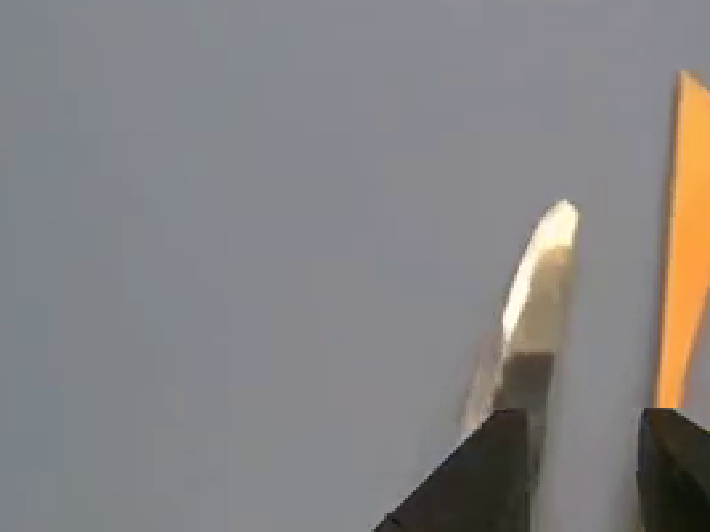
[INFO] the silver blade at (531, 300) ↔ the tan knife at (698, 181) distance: 2.0 inches
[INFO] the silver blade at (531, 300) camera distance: 8.5 inches
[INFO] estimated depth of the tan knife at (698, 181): 8.0 inches
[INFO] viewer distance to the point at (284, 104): 9.7 inches
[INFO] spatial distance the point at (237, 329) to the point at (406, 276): 1.9 inches
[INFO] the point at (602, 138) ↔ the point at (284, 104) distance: 3.4 inches
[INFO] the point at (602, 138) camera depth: 8.4 inches
